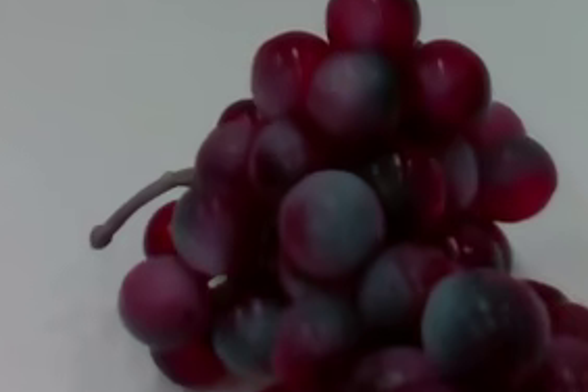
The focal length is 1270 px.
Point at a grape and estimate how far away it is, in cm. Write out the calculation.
Pixel: (163, 301)
Edge pixels: (163, 257), (163, 347)
Apparent span = 347 - 257 = 90 px
True span ~ 1.7 cm
Distance from the camera = focal length * true span / apparent span = 1270 * 1.7 / 90 = 24.0 cm
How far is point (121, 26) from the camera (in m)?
0.420
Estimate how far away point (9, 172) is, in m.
0.350
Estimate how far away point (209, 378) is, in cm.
25.7
